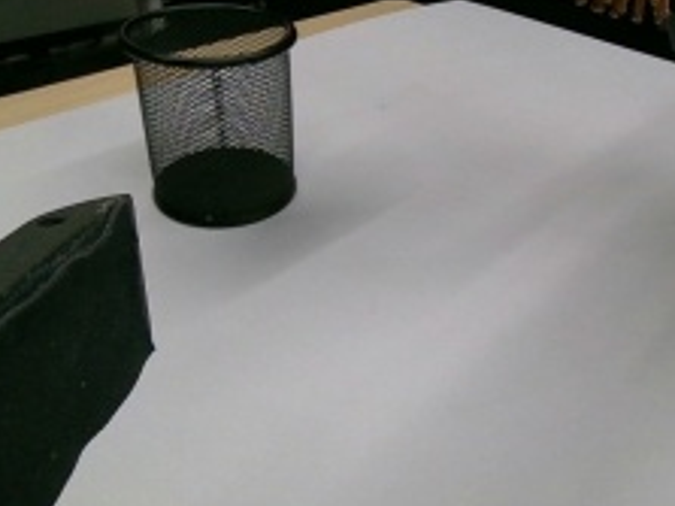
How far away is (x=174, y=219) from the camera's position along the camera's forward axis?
0.38 metres

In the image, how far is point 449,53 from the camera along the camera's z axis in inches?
23.94

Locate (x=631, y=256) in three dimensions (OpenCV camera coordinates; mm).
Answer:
(166, 2, 355)

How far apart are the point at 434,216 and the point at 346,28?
1.121ft

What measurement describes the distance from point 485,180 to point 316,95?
171mm

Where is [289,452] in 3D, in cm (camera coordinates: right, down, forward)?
(-1.7, 7.5, 25.6)

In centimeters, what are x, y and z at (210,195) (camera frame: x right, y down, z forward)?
(-6.7, -3.2, 36.4)

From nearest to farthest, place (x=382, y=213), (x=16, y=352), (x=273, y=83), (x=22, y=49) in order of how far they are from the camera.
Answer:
1. (x=16, y=352)
2. (x=273, y=83)
3. (x=382, y=213)
4. (x=22, y=49)

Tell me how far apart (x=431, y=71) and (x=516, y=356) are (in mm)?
344

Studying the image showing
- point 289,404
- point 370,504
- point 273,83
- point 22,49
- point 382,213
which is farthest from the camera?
point 22,49

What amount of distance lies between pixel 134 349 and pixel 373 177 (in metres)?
0.34

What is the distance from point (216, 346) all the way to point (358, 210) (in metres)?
0.13

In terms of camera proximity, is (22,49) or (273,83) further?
(22,49)

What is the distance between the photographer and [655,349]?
0.969 ft

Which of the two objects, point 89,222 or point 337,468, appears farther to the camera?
point 337,468

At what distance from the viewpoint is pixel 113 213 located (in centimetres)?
9.0

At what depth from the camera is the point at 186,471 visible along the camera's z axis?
0.25 metres

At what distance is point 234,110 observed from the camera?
336mm

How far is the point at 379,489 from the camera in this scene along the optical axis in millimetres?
243

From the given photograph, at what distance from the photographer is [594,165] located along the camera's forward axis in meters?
0.44

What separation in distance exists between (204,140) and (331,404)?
15.2 cm

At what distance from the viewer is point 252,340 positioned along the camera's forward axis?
0.999ft

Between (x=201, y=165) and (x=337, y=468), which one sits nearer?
(x=337, y=468)
